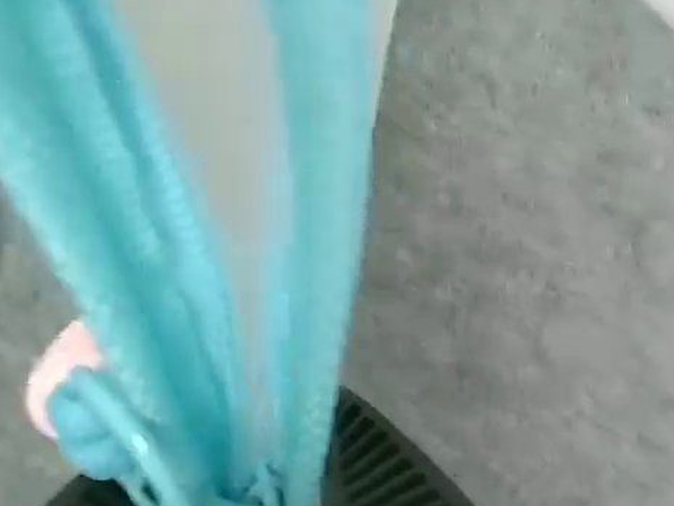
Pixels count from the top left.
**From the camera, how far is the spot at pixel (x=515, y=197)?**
29 centimeters

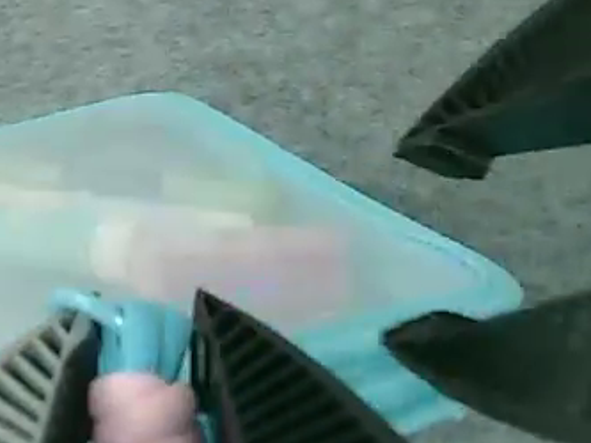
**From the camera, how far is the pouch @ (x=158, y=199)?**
29 centimeters

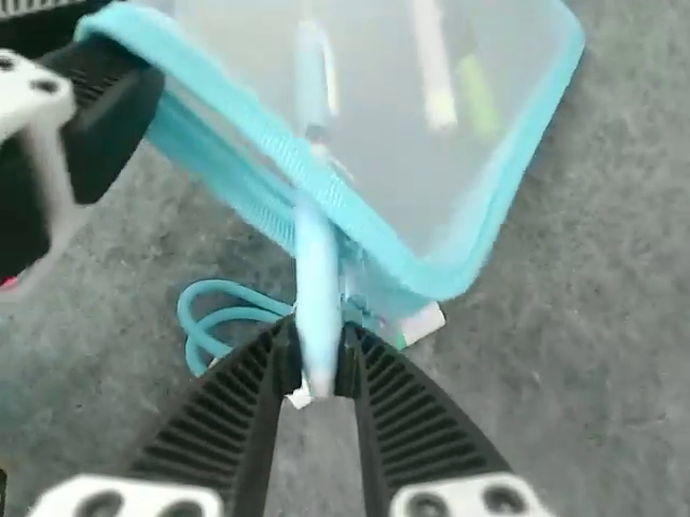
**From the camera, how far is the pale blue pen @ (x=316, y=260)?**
13 centimeters

